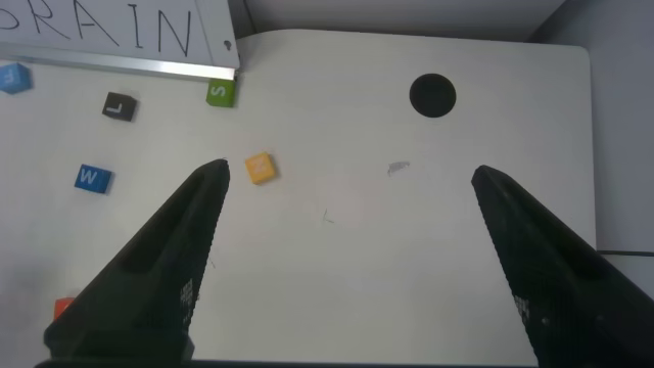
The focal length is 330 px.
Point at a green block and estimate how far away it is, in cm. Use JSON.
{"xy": [221, 91], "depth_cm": 40.8}
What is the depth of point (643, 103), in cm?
35.7
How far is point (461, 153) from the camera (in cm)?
41.0
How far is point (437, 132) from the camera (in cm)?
41.4
